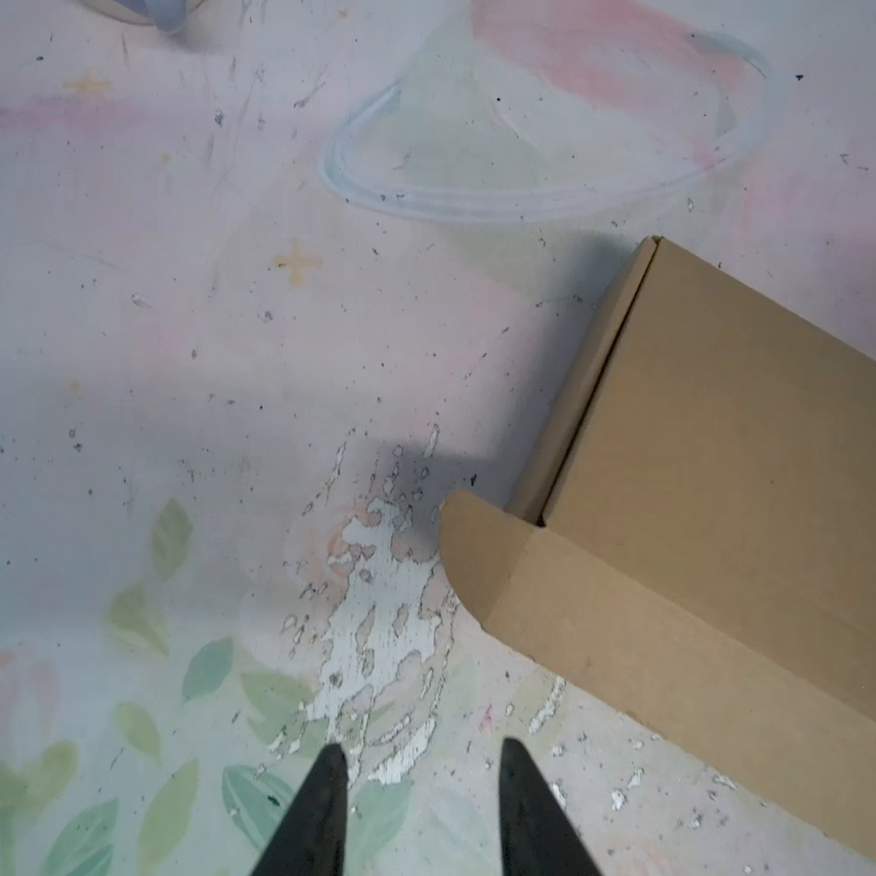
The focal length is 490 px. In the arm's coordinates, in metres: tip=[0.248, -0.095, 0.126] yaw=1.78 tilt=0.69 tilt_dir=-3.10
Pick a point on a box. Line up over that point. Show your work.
Box: pixel (741, 555)
Going straight down, the gripper lands at: (375, 667)
Error right in the picture ≈ 0.132 m
Error up in the picture ≈ 0.042 m
Picture right, in the arm's axes = (cos(yaw), sin(yaw)) = (cos(1.78), sin(1.78)) = (-0.208, 0.978)
Picture up, in the arm's axes = (-sin(yaw), cos(yaw)) = (-0.978, -0.208)
Move = error right * picture right + error up * picture up = 0.132 * (-0.208, 0.978) + 0.042 * (-0.978, -0.208) = (-0.069, 0.120) m
Goal = tip + move = (0.248, -0.095) + (-0.069, 0.120) = (0.179, 0.025) m
Length of the move = sqrt((-0.069)^2 + 0.120^2) = 0.138 m
Lined up before the move (within 0.02 m)? 0.138 >= 0.02, so no
